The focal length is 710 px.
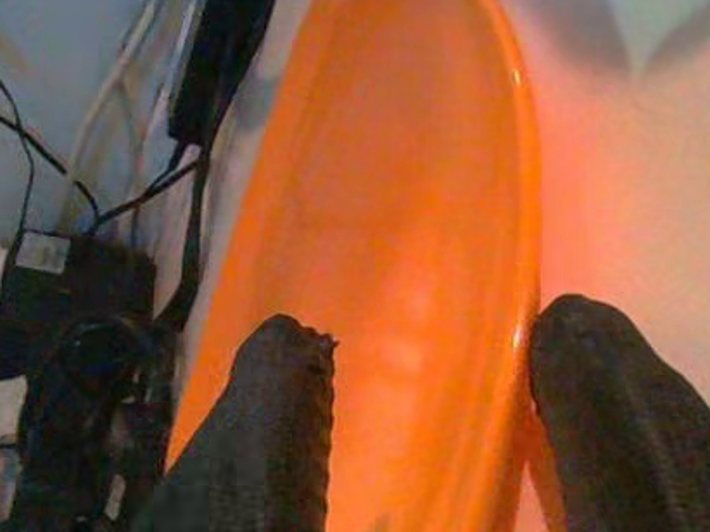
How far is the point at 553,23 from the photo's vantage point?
141 mm

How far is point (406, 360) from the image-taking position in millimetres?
165

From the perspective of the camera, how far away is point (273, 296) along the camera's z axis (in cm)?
25.2

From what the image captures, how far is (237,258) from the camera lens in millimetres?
273

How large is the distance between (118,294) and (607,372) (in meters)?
0.49

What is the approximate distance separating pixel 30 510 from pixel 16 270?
0.21 metres

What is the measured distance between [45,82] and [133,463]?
10.98 inches

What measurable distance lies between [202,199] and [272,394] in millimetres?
359

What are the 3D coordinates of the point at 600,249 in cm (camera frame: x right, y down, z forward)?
(4.0, -0.2, 11.2)

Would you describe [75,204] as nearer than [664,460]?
No

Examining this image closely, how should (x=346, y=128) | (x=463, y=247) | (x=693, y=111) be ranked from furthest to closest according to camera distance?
(x=346, y=128), (x=463, y=247), (x=693, y=111)

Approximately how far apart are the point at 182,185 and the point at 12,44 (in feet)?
0.47

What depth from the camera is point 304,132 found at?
0.24m

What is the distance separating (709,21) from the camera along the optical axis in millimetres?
104

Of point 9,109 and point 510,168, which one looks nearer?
point 510,168

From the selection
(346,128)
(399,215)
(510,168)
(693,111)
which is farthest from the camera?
(346,128)

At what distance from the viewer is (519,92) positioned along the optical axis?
0.13 metres

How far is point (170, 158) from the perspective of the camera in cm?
52.3

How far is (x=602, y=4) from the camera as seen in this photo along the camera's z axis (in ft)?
0.42

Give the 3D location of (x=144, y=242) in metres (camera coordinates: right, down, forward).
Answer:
(-0.171, -0.018, 0.571)

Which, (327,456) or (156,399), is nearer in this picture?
(327,456)

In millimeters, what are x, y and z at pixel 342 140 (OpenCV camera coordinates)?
(-4, -39, 222)

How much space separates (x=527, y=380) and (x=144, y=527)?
60 mm
